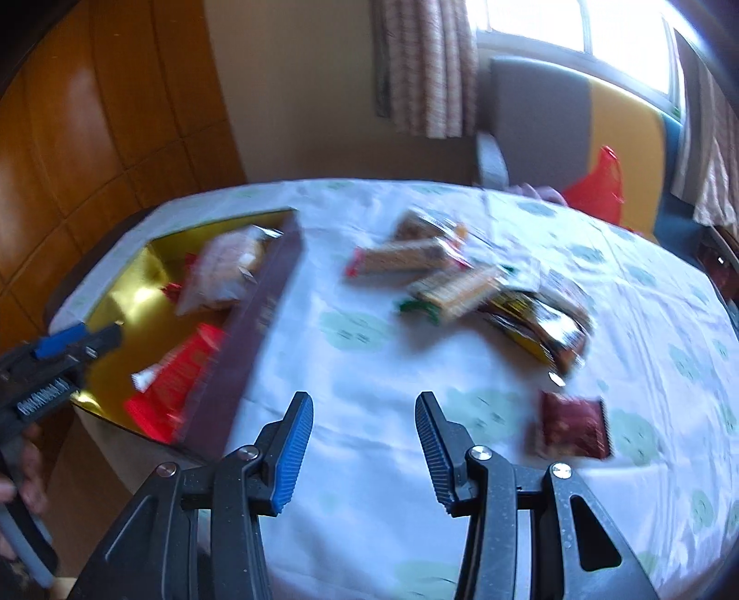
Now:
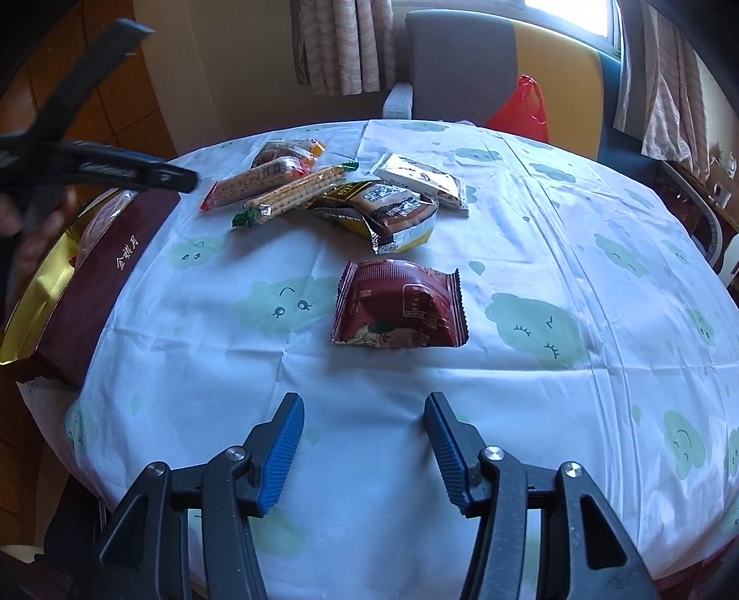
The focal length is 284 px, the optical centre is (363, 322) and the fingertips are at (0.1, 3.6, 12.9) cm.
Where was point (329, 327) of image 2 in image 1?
[519, 440]
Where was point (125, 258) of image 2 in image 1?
[264, 319]
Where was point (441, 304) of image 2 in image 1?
[598, 430]
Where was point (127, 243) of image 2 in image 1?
[266, 301]
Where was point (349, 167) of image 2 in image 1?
[507, 271]
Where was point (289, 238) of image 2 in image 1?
[463, 340]
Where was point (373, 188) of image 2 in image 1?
[542, 309]
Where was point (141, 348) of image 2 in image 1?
[323, 442]
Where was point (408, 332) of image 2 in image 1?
[574, 447]
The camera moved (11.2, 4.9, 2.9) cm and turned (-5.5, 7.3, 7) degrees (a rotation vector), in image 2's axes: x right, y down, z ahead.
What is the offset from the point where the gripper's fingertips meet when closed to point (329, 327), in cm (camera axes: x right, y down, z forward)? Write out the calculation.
In image 1: (519, 440)
Lens distortion: too large to triangulate
Depth ≈ 15.4 cm
Right of the camera = (x - centre x) * depth / focal length = (329 - 363) * 15.4 / 284 = -1.8 cm
Down from the camera = (y - centre y) * depth / focal length = (327 - 322) * 15.4 / 284 = 0.3 cm
Offset = (right, down, depth) - fingertips = (-1.8, 0.3, 15.4) - (0.1, 3.6, 12.9) = (-1.9, -3.3, 2.5) cm
Between the fingers? no
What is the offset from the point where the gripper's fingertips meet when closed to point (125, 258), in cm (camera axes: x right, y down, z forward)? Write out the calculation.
In image 1: (264, 319)
Lens distortion: too large to triangulate
Depth ≈ 19.4 cm
Right of the camera ≈ -22.7 cm
Down from the camera ≈ -6.1 cm
Offset = (right, down, depth) - fingertips = (-22.7, -6.1, 19.4) - (0.1, 3.6, 12.9) = (-22.8, -9.7, 6.5) cm
Between the fingers? no
